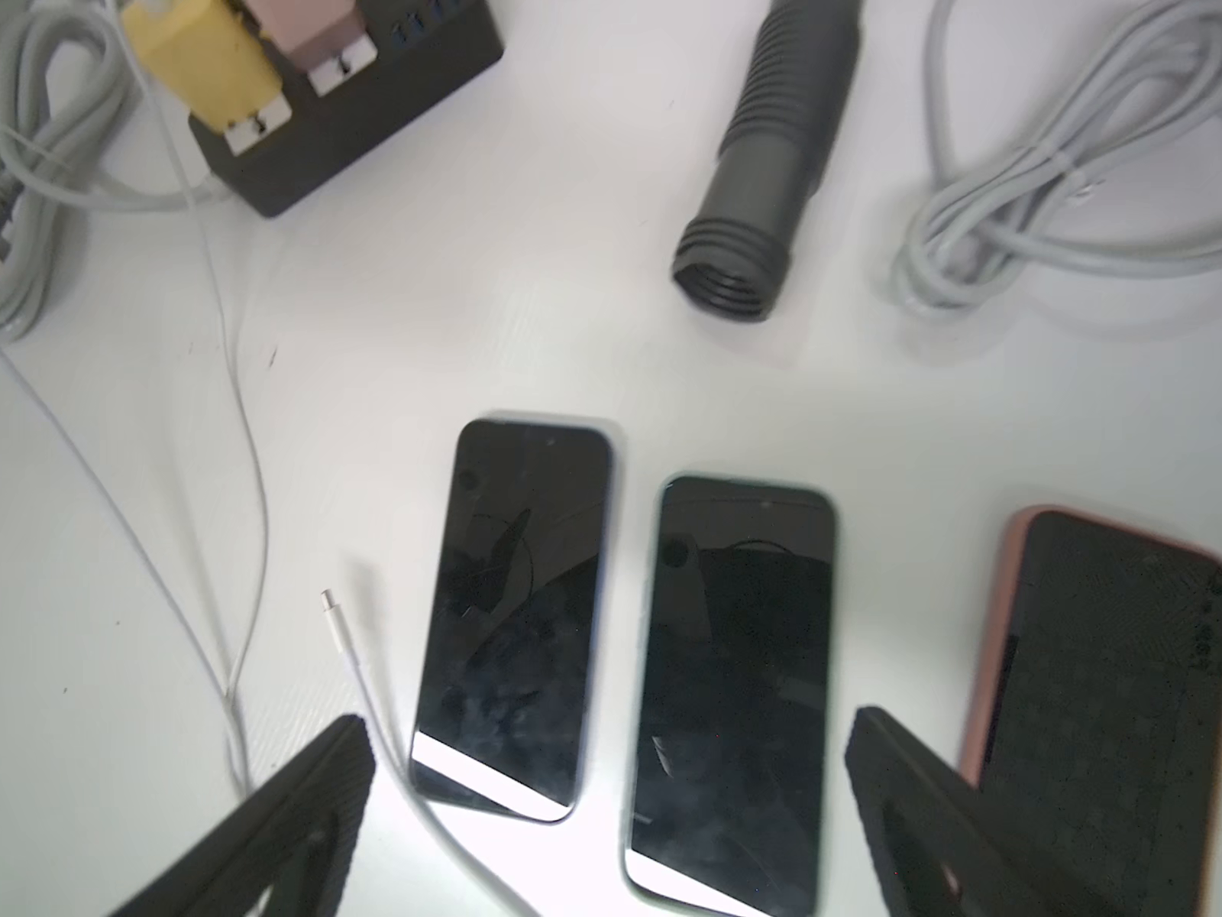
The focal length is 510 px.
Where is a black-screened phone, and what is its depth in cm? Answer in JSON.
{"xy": [502, 692], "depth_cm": 21.3}
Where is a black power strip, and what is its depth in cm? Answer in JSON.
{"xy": [437, 40], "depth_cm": 26.8}
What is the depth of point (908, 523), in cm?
20.9
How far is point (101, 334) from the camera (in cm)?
28.4
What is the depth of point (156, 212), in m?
0.295
